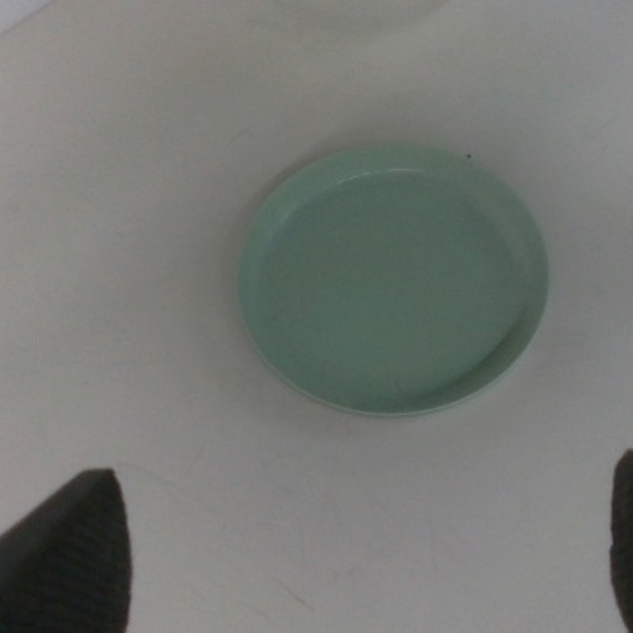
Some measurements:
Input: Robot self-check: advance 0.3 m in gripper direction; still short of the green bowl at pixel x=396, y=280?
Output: Yes
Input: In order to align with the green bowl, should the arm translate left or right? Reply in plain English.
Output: Should be right.
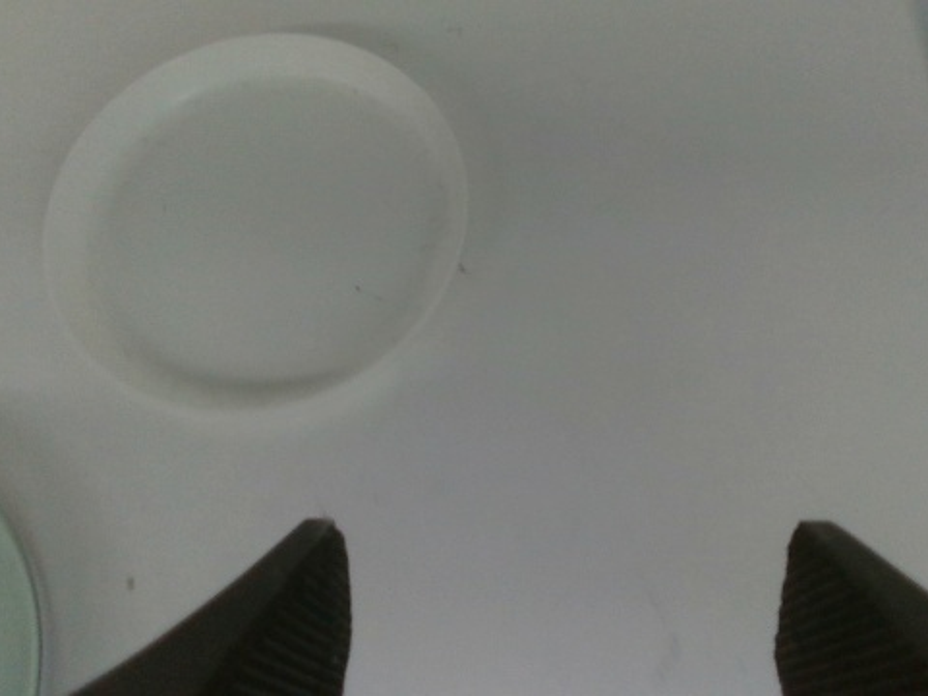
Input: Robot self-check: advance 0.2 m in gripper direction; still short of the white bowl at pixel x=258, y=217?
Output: Yes
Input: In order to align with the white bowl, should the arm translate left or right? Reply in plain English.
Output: Should be left.
